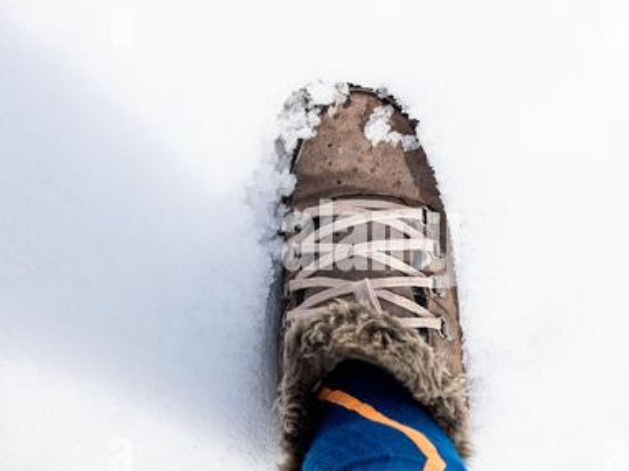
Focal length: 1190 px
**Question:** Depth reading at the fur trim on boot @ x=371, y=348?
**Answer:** 0.65 metres

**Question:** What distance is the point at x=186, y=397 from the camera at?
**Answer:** 0.74 metres

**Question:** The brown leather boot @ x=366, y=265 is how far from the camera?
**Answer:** 0.76 metres

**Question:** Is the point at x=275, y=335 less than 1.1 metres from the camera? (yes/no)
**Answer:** yes

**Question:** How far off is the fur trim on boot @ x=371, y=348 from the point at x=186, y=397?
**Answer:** 0.15 metres

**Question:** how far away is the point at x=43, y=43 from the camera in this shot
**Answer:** 0.72 metres

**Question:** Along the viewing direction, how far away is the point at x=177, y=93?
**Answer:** 0.74 metres

